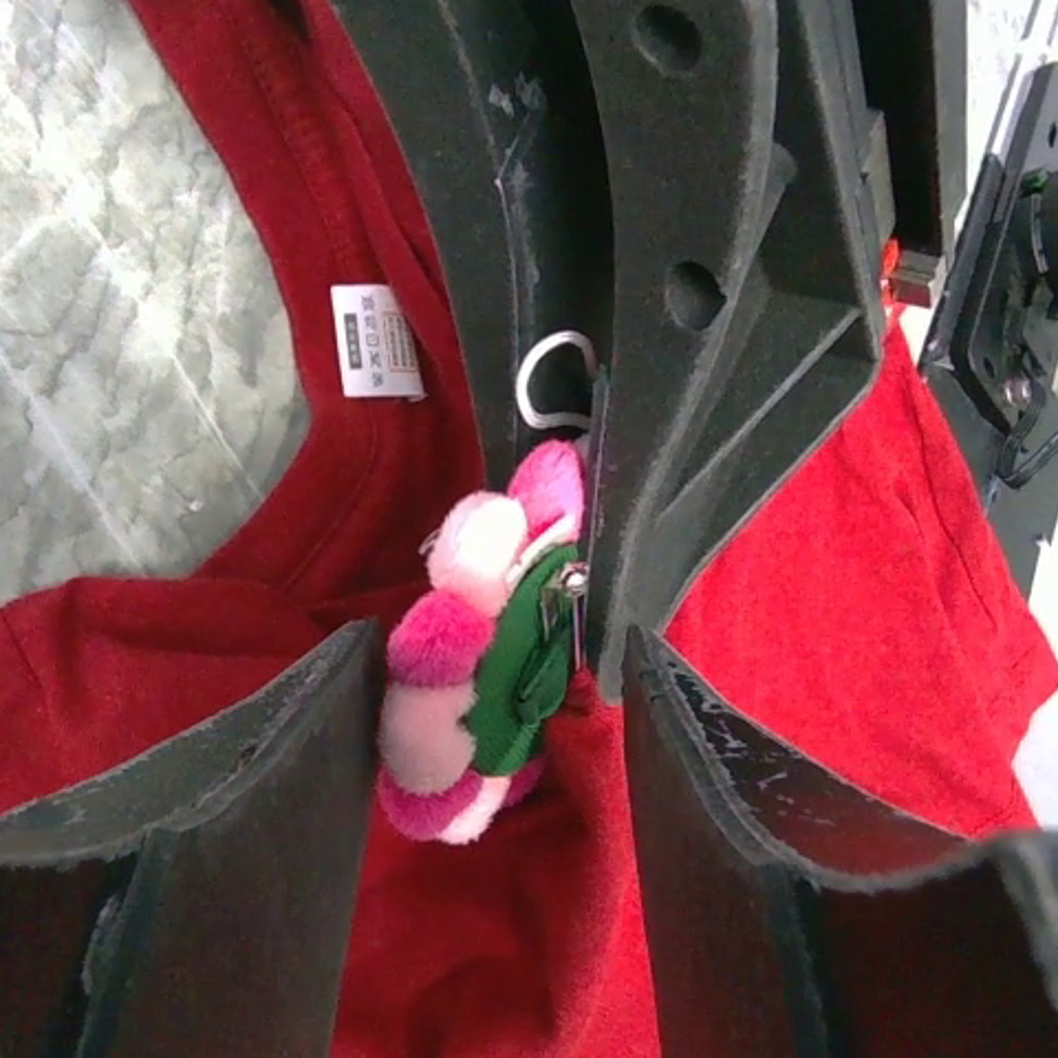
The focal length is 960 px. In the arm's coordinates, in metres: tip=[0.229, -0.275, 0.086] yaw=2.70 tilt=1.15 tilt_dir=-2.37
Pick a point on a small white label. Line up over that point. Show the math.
Small white label: at (378, 362)
Spot straight below the gripper: (502, 646)
Offset right in the picture ≈ 0.010 m (measured parallel to the ground, though from here the point appears left of the landing spot)
Offset up in the picture ≈ 0.065 m
Picture right, in the arm's axes = (cos(yaw), sin(yaw)) = (cos(2.70), sin(2.70)) = (-0.904, 0.427)
Picture up, in the arm's axes = (-sin(yaw), cos(yaw)) = (-0.427, -0.904)
Move = offset right × picture right + offset up × picture up = 0.010 × (-0.904, 0.427) + 0.065 × (-0.427, -0.904) = (-0.037, -0.054) m
Target = tip + move = (0.229, -0.275) + (-0.037, -0.054) = (0.192, -0.329) m
Length of the move = √((-0.037)² + (-0.054)²) = 0.065 m
Lined up already (within 0.02 m)? 0.065 ≥ 0.02, so no
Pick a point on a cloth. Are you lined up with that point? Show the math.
Cloth: at (884, 660)
Spot straight below the gripper: (502, 646)
Offset right in the picture ≈ 0.217 m
Offset up in the picture ≈ 0.002 m
Picture right, in the arm's axes = (cos(yaw), sin(yaw)) = (cos(2.70), sin(2.70)) = (-0.904, 0.427)
Picture up, in the arm's axes = (-sin(yaw), cos(yaw)) = (-0.427, -0.904)
Move = offset right × picture right + offset up × picture up = 0.217 × (-0.904, 0.427) + 0.002 × (-0.427, -0.904) = (-0.197, 0.091) m
Target = tip + move = (0.229, -0.275) + (-0.197, 0.091) = (0.032, -0.184) m
Length of the move = √((-0.197)² + 0.091²) = 0.217 m
Lined up (within 0.02 m)? 0.217 ≥ 0.02, so no
